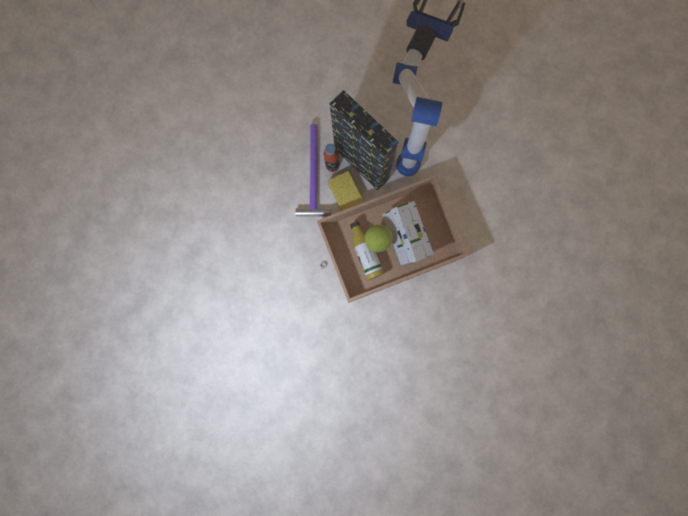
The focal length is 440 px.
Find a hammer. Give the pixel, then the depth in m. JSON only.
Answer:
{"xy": [313, 180], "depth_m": 1.367}

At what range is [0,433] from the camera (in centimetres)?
131.0

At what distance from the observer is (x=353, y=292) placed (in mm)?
1340

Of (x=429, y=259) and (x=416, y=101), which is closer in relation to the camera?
(x=416, y=101)

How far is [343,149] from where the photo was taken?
4.347 feet

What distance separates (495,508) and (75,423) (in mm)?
1266

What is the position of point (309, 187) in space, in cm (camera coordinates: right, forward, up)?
(-11.1, 139.0, 22.4)

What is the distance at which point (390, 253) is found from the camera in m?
1.354

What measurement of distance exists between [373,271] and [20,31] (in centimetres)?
145.8

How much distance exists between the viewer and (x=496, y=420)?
1.283 meters

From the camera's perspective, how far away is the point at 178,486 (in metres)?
1.278

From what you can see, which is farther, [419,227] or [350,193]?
[350,193]

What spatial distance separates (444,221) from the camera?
1360 mm

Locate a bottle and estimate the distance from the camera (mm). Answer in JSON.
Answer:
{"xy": [331, 157], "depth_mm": 1284}

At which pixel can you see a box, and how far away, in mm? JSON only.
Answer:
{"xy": [408, 233], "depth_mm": 1239}

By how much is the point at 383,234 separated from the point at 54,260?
104.1 cm

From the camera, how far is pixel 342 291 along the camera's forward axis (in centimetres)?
134.4

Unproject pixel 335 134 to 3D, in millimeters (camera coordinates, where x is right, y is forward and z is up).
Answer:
(-24, 1271, 360)

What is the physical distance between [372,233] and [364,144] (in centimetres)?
25.4

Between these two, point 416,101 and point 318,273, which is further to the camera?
point 318,273
